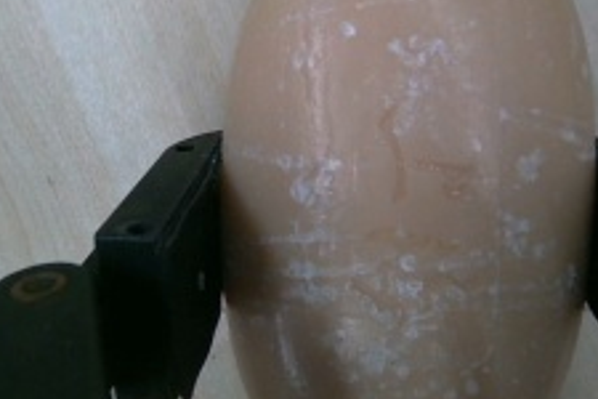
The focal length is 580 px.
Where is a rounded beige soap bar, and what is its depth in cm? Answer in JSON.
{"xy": [407, 174], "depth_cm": 7.0}
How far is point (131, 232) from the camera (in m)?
0.07
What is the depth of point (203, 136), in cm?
10.5
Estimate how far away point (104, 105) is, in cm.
11.5
